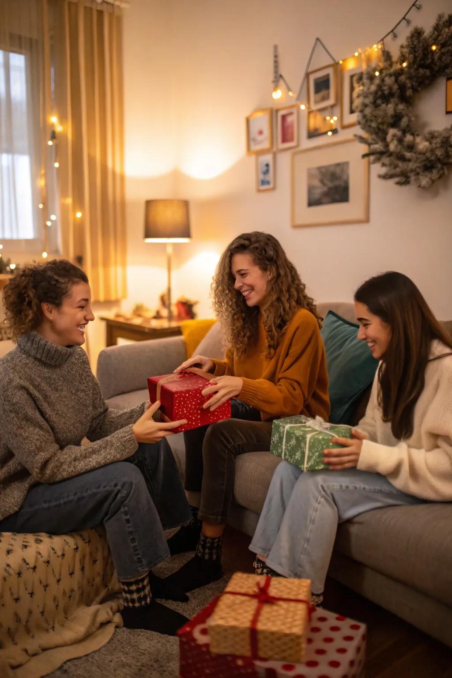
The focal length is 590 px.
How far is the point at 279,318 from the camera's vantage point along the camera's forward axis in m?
2.05

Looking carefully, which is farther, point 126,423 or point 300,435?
point 126,423

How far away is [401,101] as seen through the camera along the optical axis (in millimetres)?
2514

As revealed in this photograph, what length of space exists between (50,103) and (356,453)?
3.17 metres

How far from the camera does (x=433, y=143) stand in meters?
2.39

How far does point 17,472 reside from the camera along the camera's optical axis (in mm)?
1664

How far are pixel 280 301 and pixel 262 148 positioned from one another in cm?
176

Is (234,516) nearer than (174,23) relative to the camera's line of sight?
Yes

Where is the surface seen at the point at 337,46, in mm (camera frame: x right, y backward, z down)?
(557, -2949, -1461)

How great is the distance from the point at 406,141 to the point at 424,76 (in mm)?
278

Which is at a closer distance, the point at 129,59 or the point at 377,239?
the point at 377,239

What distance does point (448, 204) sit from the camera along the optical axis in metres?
2.52

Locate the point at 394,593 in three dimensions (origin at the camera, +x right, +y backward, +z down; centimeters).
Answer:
(44, -156, 67)

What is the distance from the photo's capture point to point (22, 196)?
3766 millimetres

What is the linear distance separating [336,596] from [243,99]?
9.72 ft

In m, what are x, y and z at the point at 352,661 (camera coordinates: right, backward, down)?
(0.24, -1.10, 0.60)

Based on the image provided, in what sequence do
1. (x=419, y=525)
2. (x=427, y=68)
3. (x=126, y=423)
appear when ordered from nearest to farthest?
(x=419, y=525) → (x=126, y=423) → (x=427, y=68)

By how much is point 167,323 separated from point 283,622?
2841 millimetres

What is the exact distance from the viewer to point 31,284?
1704 millimetres

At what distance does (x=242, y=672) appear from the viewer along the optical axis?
3.62 ft

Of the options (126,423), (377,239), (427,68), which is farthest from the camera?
(377,239)

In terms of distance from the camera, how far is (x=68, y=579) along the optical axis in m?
1.64

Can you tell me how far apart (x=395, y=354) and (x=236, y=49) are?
111 inches
